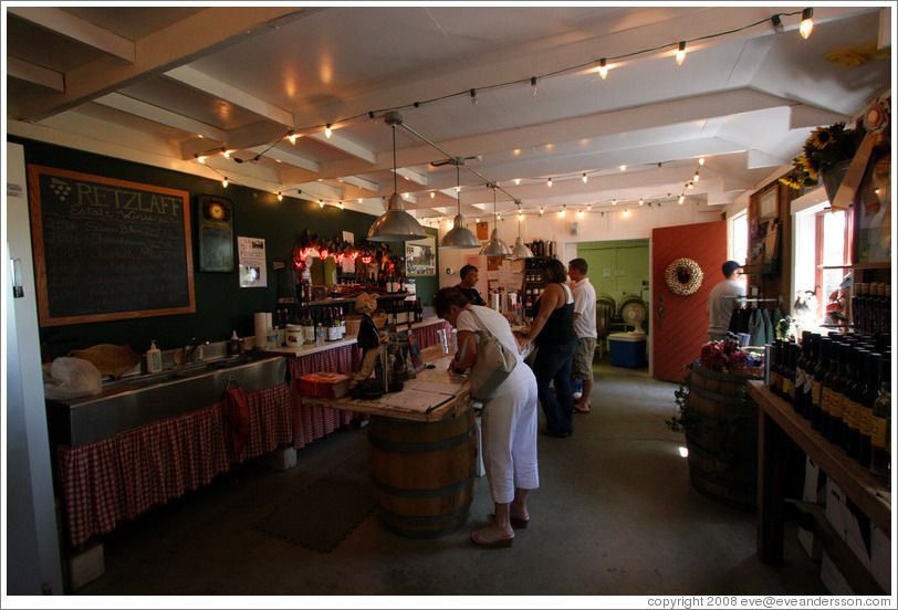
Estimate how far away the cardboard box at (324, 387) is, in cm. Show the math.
Endpoints: (297, 382), (350, 384)
Actual size ≈ 32.8 cm
Size in pixels = √((350 − 297)² + (384 − 382)²) = 53 px
Focal length ≈ 400 px
Distance = focal length × actual size ÷ size in pixels = 400 × 32.8 ÷ 53 = 247.5 cm
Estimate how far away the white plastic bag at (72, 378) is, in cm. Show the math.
Endpoints: (43, 379), (102, 379)
Actual size ≈ 37.1 cm
Size in pixels = 102 − 43 = 59 px
Distance = focal length × actual size ÷ size in pixels = 400 × 37.1 ÷ 59 = 251.5 cm
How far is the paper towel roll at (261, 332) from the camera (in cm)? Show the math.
Endpoints: (263, 312), (263, 348)
Actual size ≈ 37.5 cm
Size in pixels = 348 − 312 = 36 px
Distance = focal length × actual size ÷ size in pixels = 400 × 37.5 ÷ 36 = 416.7 cm
